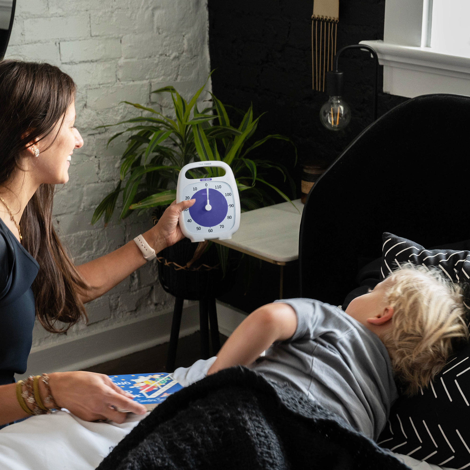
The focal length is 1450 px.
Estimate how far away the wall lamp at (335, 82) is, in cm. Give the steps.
Opposite edges: (345, 46), (344, 128)
Actual size ≈ 17.9 cm
Apparent size = sqrt((345 - 344)^2 + (128 - 46)^2) = 82 px
Distance = focal length * actual size / apparent size = 1450 * 17.9 / 82 = 316.5 cm
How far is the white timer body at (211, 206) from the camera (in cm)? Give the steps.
Opposite edges: (209, 160), (208, 239)
Actual size ≈ 16.9 cm
Apparent size = sqrt((209 - 208)^2 + (239 - 160)^2) = 79 px
Distance = focal length * actual size / apparent size = 1450 * 16.9 / 79 = 310.2 cm
